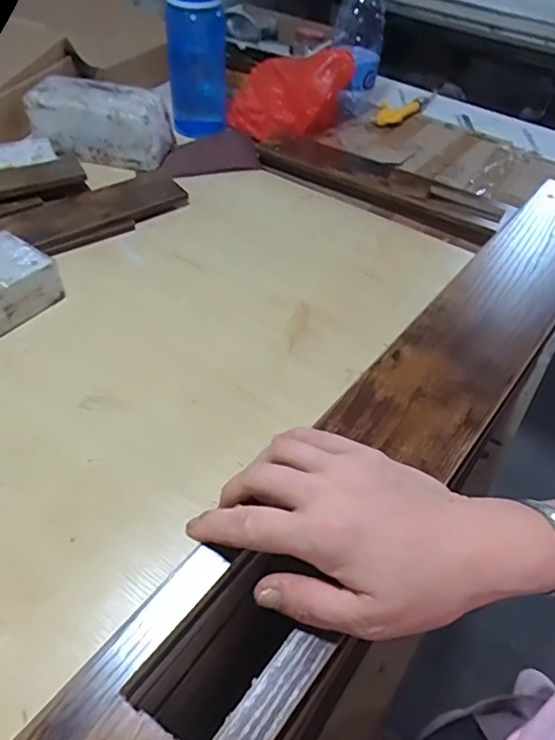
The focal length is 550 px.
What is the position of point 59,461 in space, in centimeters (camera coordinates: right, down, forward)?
(-22.0, 9.3, 55.5)

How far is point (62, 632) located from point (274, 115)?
3.092ft

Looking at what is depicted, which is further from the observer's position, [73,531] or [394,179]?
[394,179]

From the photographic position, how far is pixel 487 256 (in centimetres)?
49.0

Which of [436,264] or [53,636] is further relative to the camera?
[436,264]

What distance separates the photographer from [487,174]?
41.04 inches

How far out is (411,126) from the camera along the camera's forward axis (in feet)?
3.711

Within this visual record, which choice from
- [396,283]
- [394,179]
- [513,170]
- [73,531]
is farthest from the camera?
[513,170]

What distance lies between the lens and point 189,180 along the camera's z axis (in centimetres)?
89.5

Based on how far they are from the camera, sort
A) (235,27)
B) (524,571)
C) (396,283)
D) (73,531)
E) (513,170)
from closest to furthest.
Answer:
(524,571)
(73,531)
(396,283)
(513,170)
(235,27)

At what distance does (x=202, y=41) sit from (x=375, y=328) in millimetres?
652

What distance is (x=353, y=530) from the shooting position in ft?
0.854

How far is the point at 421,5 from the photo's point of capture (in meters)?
1.717

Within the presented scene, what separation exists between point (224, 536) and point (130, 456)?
1.032ft

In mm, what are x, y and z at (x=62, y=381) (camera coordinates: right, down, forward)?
(-245, 14, 627)

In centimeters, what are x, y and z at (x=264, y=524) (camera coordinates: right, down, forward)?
(-0.7, 7.6, 27.0)

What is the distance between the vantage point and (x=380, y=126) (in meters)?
1.108

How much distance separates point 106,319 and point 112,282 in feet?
0.237

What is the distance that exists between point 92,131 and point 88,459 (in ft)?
2.002

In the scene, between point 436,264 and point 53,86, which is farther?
point 53,86

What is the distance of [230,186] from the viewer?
886 millimetres

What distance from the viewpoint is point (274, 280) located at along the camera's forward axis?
2.412 feet
